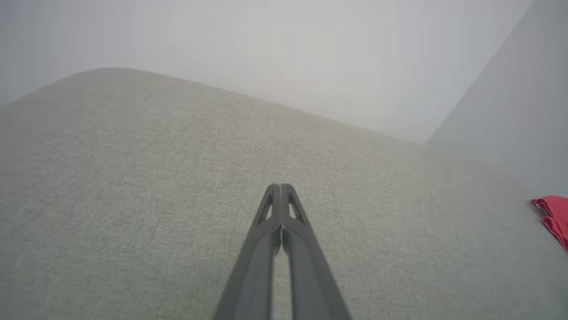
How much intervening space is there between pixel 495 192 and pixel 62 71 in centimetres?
112.1

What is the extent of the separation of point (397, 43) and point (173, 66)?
2.046ft

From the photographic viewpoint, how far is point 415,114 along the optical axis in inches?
27.27

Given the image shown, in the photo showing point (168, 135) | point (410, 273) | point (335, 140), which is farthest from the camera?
point (335, 140)

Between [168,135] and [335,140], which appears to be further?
[335,140]

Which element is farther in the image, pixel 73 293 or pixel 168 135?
pixel 168 135

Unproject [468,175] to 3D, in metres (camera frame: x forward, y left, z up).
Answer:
(0.420, -0.365, -0.030)

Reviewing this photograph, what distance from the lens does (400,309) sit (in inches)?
7.55

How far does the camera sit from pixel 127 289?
150 mm

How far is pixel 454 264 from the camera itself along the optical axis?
0.785ft

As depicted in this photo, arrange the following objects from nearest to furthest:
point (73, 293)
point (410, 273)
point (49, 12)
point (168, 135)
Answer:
point (73, 293)
point (410, 273)
point (168, 135)
point (49, 12)

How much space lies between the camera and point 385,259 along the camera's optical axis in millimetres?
221

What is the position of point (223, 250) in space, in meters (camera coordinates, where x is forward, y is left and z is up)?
(0.186, 0.051, -0.077)

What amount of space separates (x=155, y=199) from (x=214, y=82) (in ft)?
1.67

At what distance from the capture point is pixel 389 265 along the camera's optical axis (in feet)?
0.71

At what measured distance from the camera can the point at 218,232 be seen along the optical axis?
196 mm

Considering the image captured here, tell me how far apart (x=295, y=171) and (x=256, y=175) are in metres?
0.05

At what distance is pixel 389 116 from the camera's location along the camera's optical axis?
0.70m

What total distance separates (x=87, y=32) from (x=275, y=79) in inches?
20.68

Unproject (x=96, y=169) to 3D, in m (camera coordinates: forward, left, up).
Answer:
(0.211, 0.188, -0.009)

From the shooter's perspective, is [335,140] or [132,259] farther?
[335,140]

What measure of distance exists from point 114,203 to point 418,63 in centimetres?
73.4

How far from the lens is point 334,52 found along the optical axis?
57.9 centimetres
